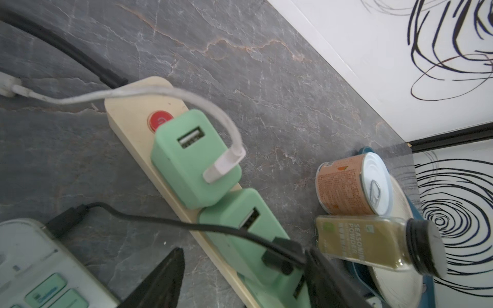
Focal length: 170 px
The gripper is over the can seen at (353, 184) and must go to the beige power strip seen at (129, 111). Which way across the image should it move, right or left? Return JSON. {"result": "left"}
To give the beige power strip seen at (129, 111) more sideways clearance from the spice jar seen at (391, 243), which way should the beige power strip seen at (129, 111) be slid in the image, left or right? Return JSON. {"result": "left"}
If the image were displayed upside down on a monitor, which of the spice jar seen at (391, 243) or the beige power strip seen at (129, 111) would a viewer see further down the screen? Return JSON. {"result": "the beige power strip"}
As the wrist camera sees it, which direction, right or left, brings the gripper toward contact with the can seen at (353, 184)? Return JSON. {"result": "right"}
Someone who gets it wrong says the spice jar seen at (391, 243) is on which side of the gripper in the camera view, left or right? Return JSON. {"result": "left"}
